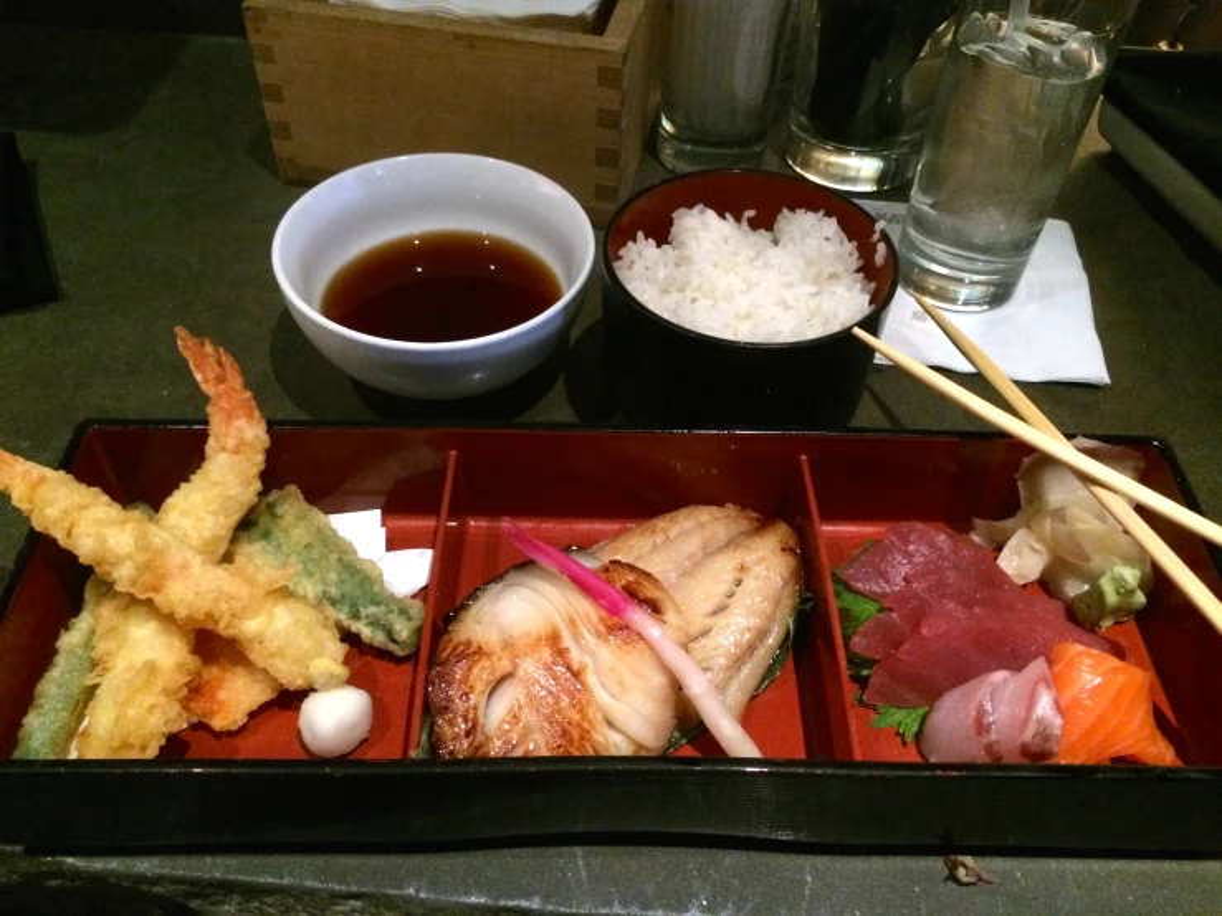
**What is the length of the grilled fish fillet at <601, 662> at its widest or tallest, whichever is longer? In mm, please.**
109

**From where this photo was taken, how far away is the grilled fish fillet at <601, 662>? In mm, please.**
343

**Jaw opening for the white ceramic bowl? In mm, please.**
110

